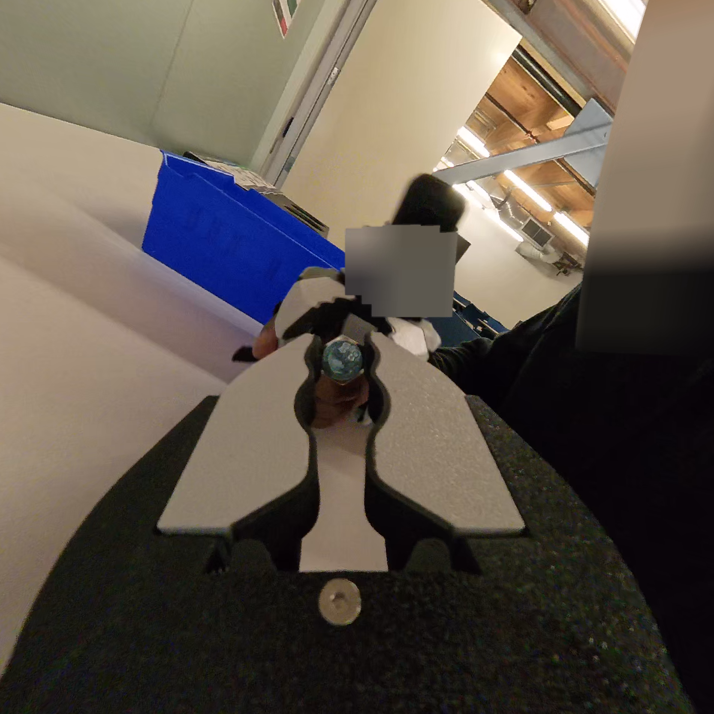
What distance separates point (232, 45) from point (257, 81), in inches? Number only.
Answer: 14.3
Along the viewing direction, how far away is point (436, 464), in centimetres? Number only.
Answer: 7.7
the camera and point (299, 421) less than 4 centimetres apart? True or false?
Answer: False
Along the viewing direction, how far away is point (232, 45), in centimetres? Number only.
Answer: 103.3
